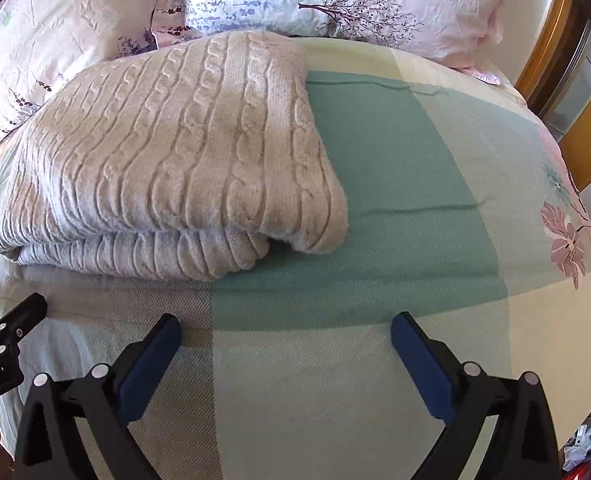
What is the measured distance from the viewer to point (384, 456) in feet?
0.245

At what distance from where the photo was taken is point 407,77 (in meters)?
0.210

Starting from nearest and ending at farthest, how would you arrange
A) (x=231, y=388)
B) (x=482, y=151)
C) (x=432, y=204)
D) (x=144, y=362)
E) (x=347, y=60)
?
(x=144, y=362), (x=231, y=388), (x=432, y=204), (x=482, y=151), (x=347, y=60)

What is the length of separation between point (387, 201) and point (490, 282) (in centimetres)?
7.9

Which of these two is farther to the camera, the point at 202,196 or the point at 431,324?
the point at 431,324

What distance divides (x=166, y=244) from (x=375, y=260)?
0.095m

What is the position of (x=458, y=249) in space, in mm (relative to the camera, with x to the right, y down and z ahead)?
(92, 5, 121)

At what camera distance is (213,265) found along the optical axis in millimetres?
97

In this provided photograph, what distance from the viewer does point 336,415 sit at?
85 millimetres

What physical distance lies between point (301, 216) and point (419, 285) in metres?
0.070

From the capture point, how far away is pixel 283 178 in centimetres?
9.2

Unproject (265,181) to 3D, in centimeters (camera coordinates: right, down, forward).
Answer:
(-1.1, -2.1, 8.9)

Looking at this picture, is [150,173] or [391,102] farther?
[391,102]

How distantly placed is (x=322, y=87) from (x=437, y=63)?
0.204 meters

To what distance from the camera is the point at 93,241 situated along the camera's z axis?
0.317 ft

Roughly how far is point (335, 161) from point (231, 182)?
0.265 feet

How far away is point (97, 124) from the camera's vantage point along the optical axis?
3.89 inches

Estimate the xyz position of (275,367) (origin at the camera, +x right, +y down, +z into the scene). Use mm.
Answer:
(-8, 53, 95)

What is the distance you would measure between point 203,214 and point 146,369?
5.8cm

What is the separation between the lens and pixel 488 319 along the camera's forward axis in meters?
0.102

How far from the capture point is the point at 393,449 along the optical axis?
7.6cm

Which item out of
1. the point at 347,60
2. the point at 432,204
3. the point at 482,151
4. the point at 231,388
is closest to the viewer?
the point at 231,388

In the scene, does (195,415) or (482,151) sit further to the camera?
(482,151)
